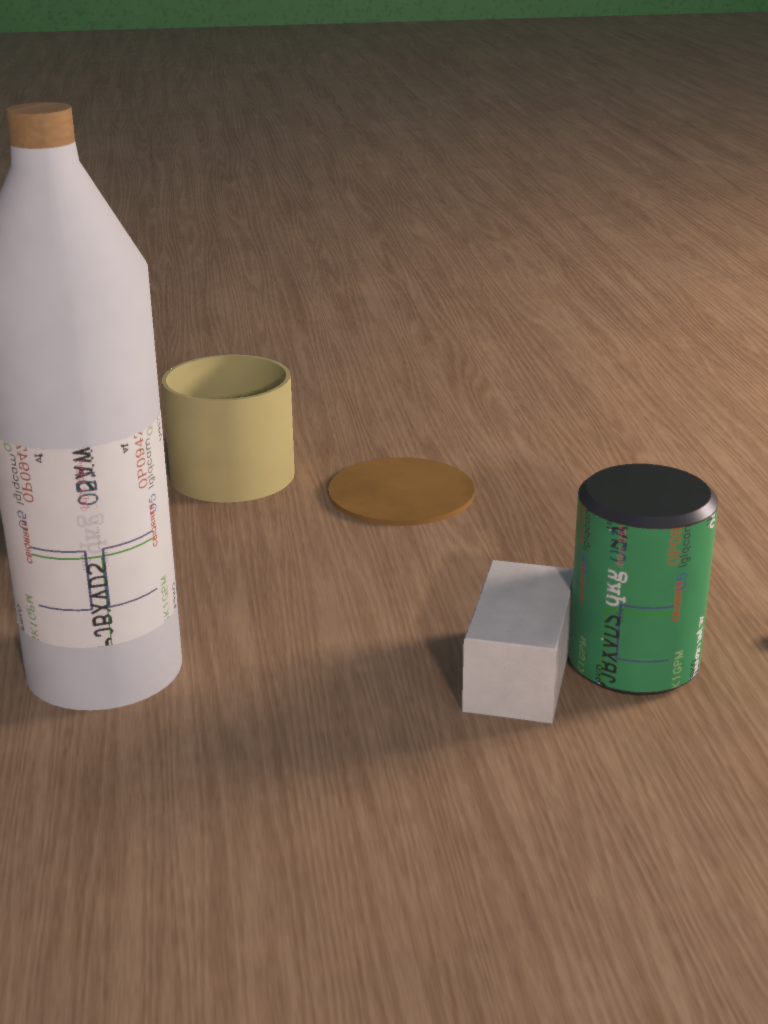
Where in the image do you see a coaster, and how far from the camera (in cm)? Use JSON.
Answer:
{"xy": [401, 491], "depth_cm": 97.3}

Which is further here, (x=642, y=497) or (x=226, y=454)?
(x=226, y=454)

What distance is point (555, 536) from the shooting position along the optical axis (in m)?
0.92

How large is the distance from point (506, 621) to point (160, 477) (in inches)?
7.84

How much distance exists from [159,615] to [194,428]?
9.34 inches

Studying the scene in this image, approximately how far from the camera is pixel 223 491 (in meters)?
0.96

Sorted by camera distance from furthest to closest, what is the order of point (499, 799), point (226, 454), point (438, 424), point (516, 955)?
point (438, 424) → point (226, 454) → point (499, 799) → point (516, 955)

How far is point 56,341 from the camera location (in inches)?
25.48

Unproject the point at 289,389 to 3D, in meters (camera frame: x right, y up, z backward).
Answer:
(-0.067, 0.087, -0.973)

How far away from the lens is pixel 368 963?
1.885 ft

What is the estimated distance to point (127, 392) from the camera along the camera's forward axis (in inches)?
26.60

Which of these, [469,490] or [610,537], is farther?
[469,490]

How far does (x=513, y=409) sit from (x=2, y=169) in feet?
3.64

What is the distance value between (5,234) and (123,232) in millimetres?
57

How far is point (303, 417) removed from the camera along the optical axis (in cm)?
110.8

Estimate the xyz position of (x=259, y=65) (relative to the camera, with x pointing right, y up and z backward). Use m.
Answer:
(-0.252, 0.903, -2.758)

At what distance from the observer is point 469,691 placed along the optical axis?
2.393 ft

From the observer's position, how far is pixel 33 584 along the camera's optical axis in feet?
2.34

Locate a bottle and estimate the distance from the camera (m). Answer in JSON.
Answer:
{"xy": [80, 433], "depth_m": 0.670}
